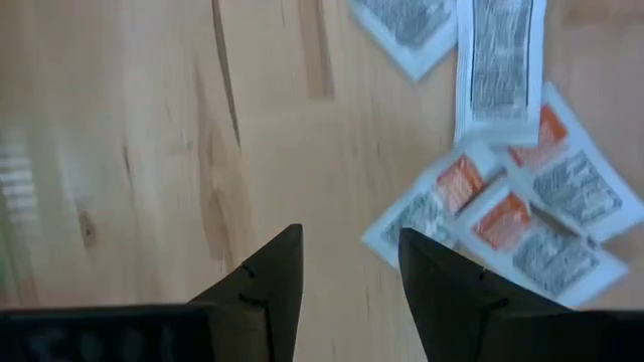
Prompt: Given the wrist camera frame, should the end effector be moved up or down to point directly at the orange-printed packet seen at (546, 257)?
Response: Down

Prompt: Relative to where the hand is now, is the orange-printed packet seen at (546, 257) left or right?
Response: Right

Prompt: how far forward must the claw go to be level with the orange label seen at (504, 224)
Response: ~0.8 inches

Prompt: For alignment with the orange label seen at (504, 224), would you move the gripper left or right?
Response: Right

Prompt: What's the remaining forward stroke to the orange-printed packet seen at (546, 257)?
Response: ~0.6 inches

